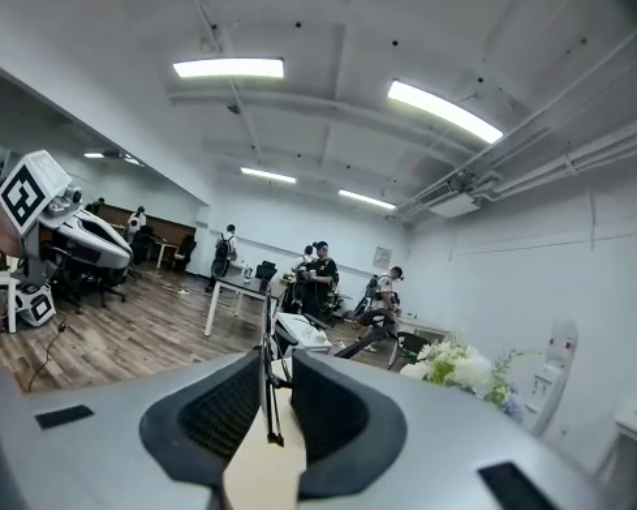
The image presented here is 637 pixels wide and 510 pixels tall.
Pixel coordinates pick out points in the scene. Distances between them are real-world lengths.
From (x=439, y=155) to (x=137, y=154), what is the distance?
4.554 meters

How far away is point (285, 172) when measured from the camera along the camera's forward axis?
3977mm

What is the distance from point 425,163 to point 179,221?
18.321ft

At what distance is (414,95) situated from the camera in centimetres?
136.0

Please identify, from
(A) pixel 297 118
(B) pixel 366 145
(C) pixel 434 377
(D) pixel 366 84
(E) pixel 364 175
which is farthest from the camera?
(E) pixel 364 175

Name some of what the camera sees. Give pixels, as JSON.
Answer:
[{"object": "glasses", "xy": [271, 407]}]

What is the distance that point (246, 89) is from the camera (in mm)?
2186

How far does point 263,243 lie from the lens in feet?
15.404

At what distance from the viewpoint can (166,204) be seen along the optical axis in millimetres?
4172

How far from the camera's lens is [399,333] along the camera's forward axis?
267.1 centimetres

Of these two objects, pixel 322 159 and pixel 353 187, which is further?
pixel 353 187

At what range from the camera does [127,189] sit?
153.97 inches

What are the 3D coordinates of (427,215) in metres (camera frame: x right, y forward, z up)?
(2.608, 4.484, 0.908)

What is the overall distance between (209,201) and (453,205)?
5.265 meters

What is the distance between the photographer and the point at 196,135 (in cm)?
318.3

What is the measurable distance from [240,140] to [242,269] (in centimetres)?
281.9

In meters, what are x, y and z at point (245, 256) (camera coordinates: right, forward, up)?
(-1.790, 4.620, -0.034)

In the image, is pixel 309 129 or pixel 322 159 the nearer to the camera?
pixel 309 129
